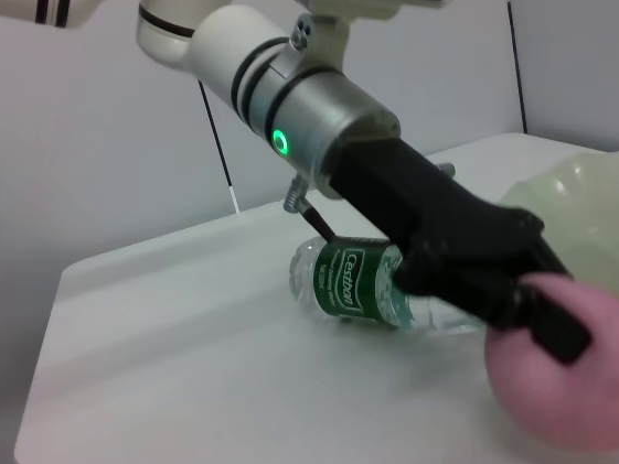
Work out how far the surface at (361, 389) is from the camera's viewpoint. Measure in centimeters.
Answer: 41 centimeters.
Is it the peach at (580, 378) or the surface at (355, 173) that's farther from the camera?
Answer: The surface at (355, 173).
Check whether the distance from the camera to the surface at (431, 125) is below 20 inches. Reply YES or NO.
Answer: NO.
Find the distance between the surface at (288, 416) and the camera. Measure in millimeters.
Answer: 402 millimeters.
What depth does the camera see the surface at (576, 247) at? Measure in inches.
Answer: 15 inches.
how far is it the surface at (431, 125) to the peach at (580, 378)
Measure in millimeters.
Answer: 650 millimeters.
